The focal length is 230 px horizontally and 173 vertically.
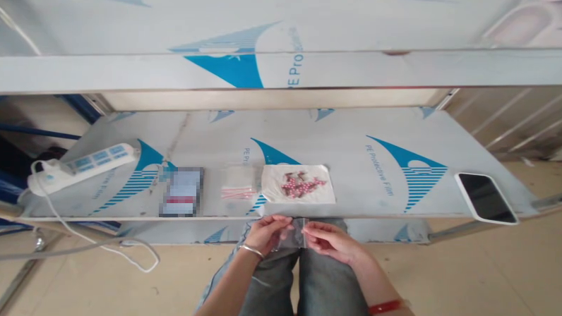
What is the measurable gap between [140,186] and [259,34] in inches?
21.92

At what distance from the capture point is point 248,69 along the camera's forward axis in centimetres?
14.7

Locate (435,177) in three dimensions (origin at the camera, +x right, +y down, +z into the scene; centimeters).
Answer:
(37.7, 6.1, 59.5)

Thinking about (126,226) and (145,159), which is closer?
(145,159)

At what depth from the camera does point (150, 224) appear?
33.65 inches

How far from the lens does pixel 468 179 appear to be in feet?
1.929

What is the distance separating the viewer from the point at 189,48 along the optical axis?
139 mm

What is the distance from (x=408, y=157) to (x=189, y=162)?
597mm

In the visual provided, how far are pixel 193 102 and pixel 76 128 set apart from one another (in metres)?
0.523

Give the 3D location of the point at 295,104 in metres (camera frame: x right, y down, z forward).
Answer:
(0.047, -0.254, 0.782)

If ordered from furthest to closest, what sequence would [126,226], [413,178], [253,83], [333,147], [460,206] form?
[126,226], [333,147], [413,178], [460,206], [253,83]

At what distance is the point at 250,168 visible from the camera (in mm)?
601

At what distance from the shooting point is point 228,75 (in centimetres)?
15.1

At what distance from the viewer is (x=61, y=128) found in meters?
0.807

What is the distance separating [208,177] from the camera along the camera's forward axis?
0.580 meters

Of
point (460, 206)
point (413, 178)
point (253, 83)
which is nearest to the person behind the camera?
point (253, 83)

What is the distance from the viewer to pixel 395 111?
799 millimetres

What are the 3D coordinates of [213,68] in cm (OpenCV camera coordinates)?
(-4.6, -8.2, 14.5)

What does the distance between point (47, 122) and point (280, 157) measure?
36.86 inches

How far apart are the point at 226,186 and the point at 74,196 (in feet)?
1.234

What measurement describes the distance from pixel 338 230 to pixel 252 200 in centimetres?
20.4

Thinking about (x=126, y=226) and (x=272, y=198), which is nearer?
(x=272, y=198)
